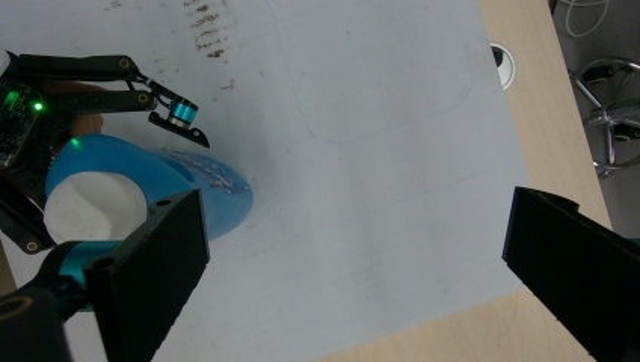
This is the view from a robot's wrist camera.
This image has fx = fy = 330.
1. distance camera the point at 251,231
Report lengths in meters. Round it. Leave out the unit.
0.32
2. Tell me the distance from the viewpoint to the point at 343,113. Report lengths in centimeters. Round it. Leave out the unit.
32
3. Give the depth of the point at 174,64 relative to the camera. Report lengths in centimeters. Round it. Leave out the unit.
31
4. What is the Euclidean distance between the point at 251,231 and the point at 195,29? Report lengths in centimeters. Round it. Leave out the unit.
20
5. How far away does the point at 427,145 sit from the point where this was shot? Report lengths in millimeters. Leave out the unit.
328
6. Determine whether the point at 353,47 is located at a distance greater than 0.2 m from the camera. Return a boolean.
True
